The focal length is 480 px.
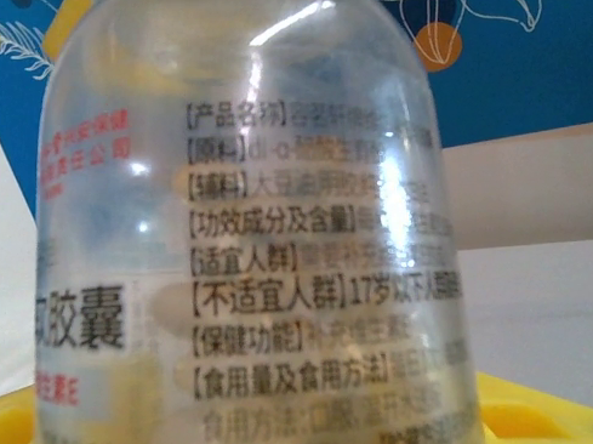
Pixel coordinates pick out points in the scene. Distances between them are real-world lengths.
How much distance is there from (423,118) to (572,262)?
56.8 centimetres

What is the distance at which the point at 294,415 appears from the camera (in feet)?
0.150

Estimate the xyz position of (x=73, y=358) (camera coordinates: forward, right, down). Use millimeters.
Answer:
(49, -24, 14)

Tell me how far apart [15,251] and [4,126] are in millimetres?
158

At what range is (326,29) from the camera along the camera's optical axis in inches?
2.25

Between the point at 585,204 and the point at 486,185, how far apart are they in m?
0.117

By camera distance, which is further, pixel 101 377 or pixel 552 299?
pixel 552 299

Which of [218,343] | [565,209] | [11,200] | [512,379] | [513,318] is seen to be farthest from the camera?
[565,209]

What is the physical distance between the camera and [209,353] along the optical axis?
0.149 feet

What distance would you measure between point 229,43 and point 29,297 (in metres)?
0.627

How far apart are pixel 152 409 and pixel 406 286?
30 millimetres

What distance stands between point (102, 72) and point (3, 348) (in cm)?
60.8

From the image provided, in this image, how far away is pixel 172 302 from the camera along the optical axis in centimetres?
4.6

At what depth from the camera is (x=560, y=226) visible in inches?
25.30

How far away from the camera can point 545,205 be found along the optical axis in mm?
639

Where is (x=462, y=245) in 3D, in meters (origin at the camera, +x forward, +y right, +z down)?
(0.700, 0.236, 0.033)

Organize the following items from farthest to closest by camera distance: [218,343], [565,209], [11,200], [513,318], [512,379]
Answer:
[565,209] > [11,200] > [513,318] > [512,379] > [218,343]

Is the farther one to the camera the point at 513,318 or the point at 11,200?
the point at 11,200

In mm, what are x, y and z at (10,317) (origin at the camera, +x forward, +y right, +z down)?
(551, -343, 114)

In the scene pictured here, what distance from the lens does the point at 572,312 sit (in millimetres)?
469

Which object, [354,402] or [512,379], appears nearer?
[354,402]

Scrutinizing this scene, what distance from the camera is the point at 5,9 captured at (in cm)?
58.4

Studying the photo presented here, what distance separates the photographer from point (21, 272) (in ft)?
1.868
